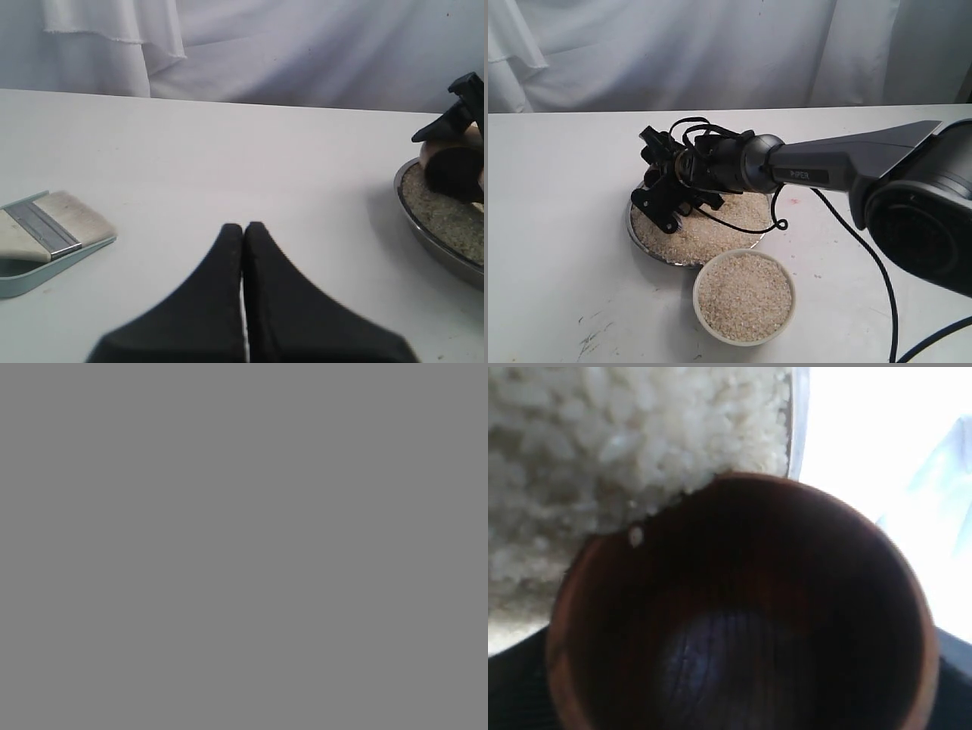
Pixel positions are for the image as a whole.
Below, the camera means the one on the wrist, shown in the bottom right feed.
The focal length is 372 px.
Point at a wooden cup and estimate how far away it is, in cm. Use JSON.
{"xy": [737, 617], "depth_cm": 12.3}
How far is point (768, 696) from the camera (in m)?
0.11
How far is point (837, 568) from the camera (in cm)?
10.3
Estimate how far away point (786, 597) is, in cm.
12.0
